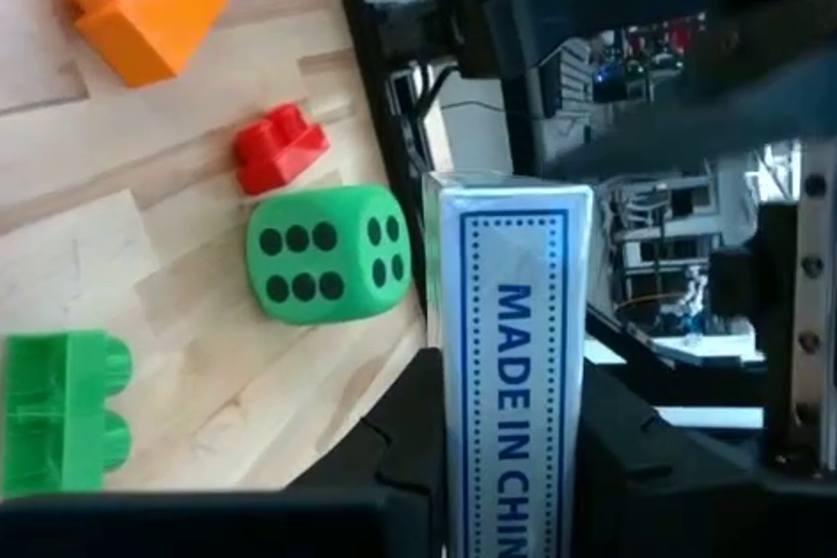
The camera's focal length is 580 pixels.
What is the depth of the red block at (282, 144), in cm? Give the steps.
Physical size ≈ 6.2 cm
Edge pixels: (237, 173), (316, 124)
Apparent size = √((316 − 237)² + (173 − 124)²) = 93 px
Distance from the camera = focal length × physical size / apparent size = 580 × 6.2 / 93 = 38.7 cm
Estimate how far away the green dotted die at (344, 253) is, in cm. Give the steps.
Physical size ≈ 10.2 cm
Edge pixels: (247, 264), (409, 247)
Apparent size = √((409 − 247)² + (264 − 247)²) = 163 px
Distance from the camera = focal length × physical size / apparent size = 580 × 10.2 / 163 = 36.3 cm
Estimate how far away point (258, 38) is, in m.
0.382
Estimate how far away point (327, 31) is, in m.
0.462
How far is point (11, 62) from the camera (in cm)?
23.3
